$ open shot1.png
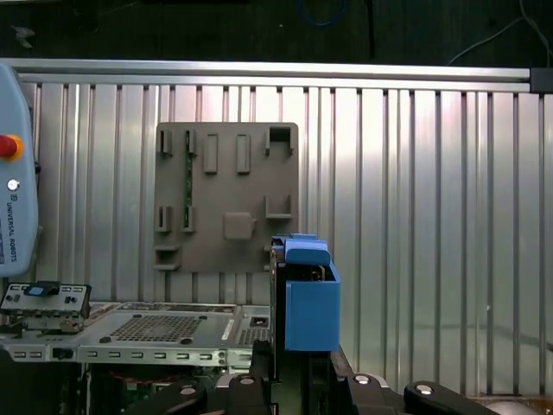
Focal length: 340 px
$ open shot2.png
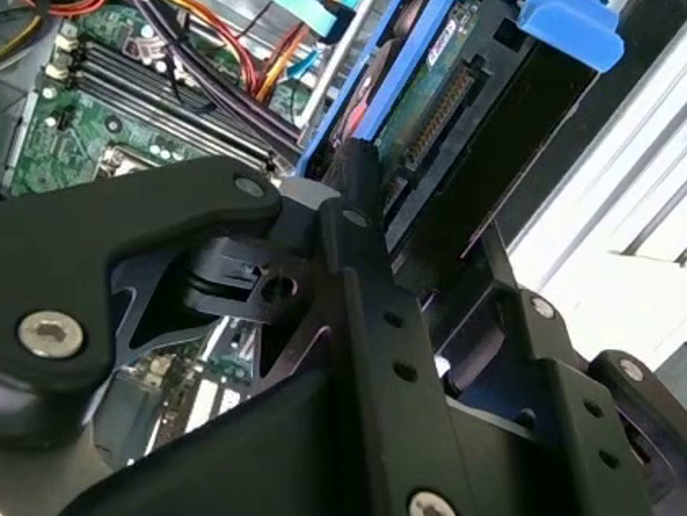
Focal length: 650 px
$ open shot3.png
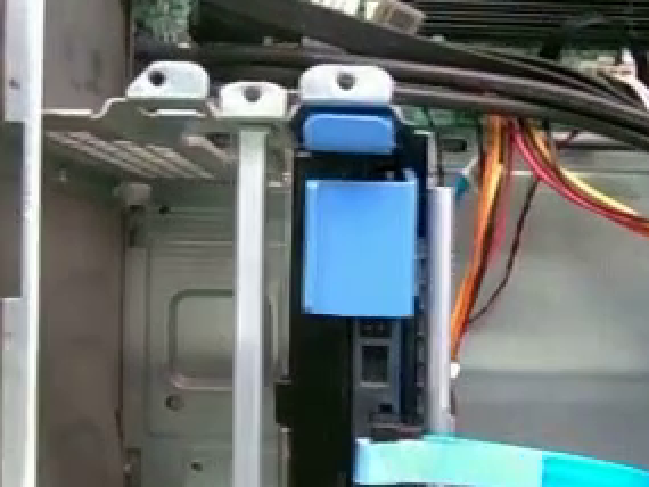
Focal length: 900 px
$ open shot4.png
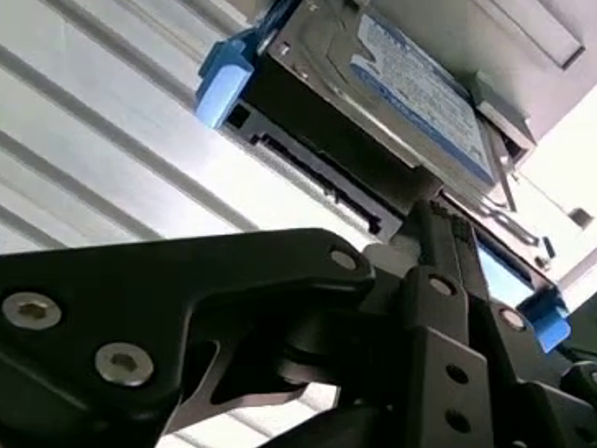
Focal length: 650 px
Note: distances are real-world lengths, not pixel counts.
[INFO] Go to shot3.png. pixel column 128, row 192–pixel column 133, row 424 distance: 84 mm
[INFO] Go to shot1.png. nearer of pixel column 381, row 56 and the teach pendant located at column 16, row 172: the teach pendant located at column 16, row 172
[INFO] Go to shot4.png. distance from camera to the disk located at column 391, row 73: 216 mm
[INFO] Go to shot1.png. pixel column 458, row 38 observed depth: 1354 mm
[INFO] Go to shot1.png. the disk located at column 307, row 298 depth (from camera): 120 mm
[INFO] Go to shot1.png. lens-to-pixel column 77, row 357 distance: 325 mm
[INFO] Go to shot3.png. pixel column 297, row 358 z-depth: 179 mm
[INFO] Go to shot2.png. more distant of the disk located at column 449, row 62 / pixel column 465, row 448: the disk located at column 449, row 62
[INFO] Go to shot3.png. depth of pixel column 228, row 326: 331 mm
